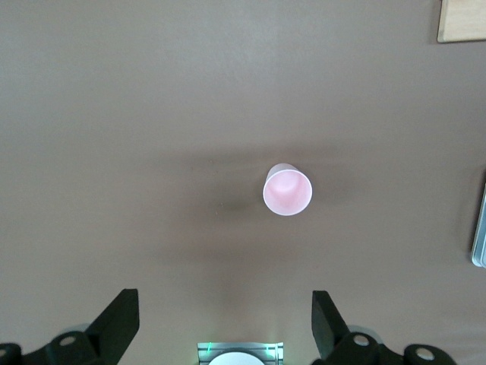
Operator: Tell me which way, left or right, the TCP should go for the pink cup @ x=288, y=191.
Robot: right
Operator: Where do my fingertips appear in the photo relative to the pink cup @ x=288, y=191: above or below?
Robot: below
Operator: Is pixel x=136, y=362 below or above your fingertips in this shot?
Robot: below
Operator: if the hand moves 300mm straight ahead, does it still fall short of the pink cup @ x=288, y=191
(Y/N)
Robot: Y
